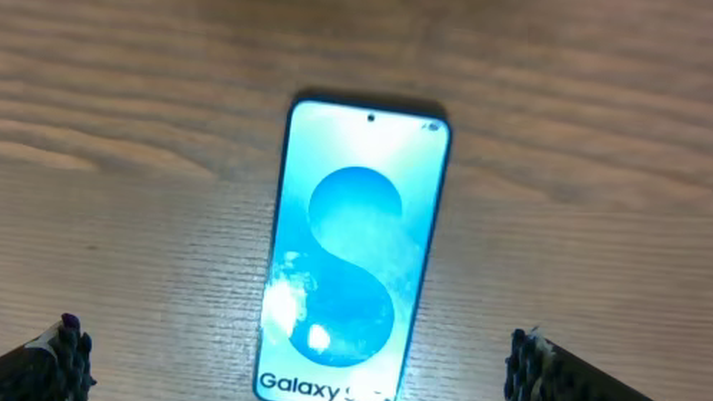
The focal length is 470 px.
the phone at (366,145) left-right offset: 0.030 m to the right
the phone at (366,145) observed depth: 0.213 m
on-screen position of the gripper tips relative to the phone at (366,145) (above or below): below
